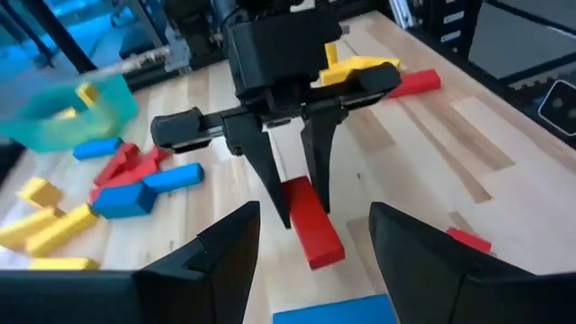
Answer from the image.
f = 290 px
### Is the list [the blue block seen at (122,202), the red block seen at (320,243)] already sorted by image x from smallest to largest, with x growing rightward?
Yes

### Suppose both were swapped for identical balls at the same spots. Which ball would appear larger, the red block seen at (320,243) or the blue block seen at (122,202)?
The red block

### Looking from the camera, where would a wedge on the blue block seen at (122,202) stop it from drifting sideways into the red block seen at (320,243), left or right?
Right

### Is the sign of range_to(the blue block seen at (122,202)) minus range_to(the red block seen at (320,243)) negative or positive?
Positive

